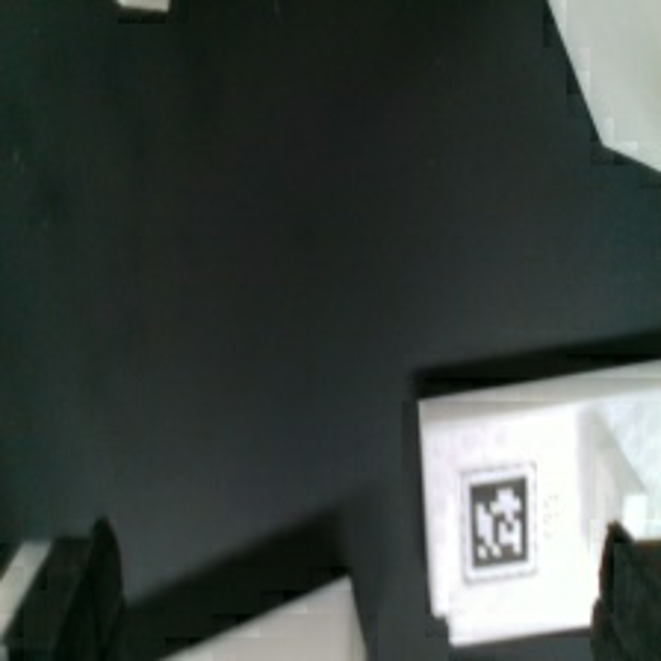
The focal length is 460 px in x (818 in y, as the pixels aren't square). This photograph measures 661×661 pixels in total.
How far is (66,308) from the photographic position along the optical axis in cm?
17.6

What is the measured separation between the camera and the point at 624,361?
0.557 feet

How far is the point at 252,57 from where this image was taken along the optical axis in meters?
0.157

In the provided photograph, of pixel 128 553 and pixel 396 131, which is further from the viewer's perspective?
pixel 128 553

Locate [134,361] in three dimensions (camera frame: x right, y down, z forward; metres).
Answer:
(-0.077, 0.008, 0.179)

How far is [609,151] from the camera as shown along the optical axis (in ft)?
0.515

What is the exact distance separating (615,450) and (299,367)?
0.112 m

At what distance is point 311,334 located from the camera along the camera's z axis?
0.174 m

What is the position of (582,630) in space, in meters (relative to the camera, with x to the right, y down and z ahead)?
(0.101, 0.070, 0.190)

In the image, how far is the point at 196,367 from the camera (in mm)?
178

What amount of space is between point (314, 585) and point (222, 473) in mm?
46

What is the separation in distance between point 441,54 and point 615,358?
0.089 metres

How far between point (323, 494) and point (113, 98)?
4.39 inches

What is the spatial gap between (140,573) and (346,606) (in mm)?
88

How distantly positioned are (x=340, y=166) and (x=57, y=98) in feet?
0.325

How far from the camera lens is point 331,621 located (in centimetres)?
18.1

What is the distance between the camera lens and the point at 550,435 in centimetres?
16.3

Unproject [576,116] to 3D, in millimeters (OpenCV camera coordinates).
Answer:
(80, -39, 155)

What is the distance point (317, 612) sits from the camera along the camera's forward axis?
18.6 cm
